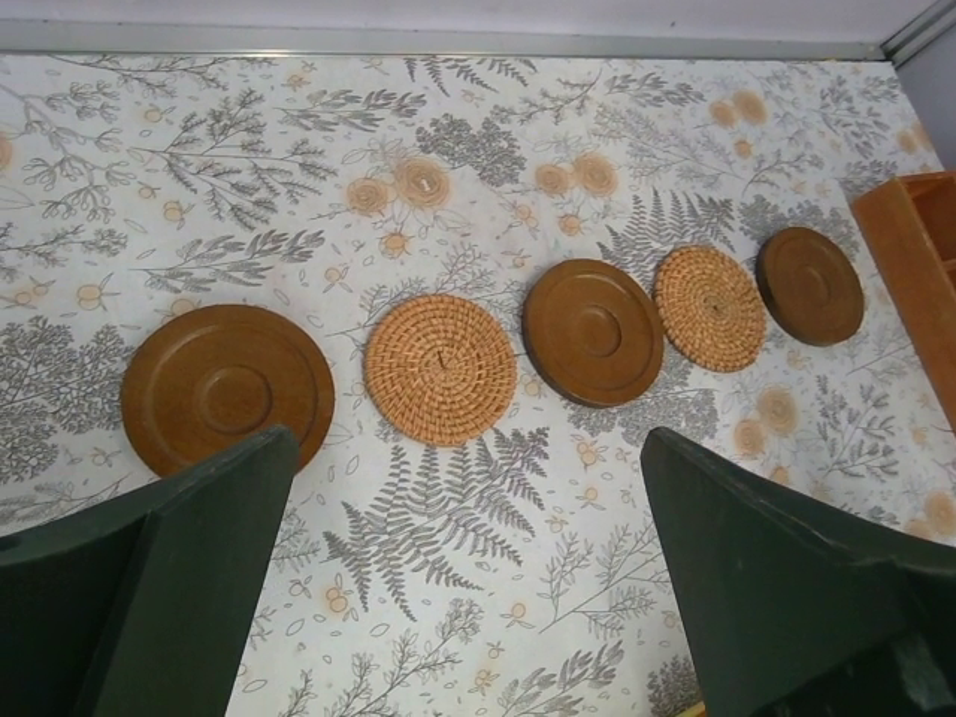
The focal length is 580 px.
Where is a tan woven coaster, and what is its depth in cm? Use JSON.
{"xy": [439, 359], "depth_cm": 36.9}
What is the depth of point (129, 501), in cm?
9.4
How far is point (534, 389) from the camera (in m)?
0.392
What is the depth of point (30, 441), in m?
0.288
